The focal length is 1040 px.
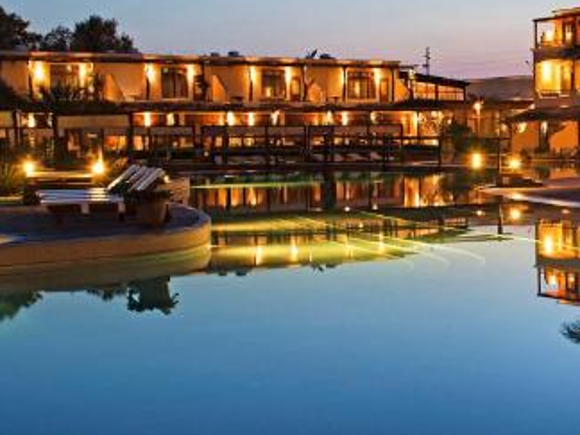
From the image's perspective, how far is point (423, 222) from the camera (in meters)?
19.2

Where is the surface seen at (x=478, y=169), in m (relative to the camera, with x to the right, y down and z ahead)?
(6.42, -1.63, 35.07)

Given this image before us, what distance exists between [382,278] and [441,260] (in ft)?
5.59

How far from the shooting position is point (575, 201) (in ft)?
72.5

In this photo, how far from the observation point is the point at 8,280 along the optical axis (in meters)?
13.3

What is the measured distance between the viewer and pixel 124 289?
12.4 metres

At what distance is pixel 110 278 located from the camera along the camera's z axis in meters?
13.3

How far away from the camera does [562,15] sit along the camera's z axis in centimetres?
4671

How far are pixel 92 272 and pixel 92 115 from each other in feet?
75.1

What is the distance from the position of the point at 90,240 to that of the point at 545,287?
6.22 meters

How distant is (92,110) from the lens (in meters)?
41.7

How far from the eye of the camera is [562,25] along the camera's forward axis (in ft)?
155

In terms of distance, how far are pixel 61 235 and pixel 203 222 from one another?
7.80 ft

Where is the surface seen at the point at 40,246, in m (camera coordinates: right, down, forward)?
(-3.05, 0.33, 14.20)

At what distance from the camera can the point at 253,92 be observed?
5936 cm

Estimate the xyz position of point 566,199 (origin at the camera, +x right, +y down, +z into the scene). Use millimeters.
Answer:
(6140, -370, 22630)
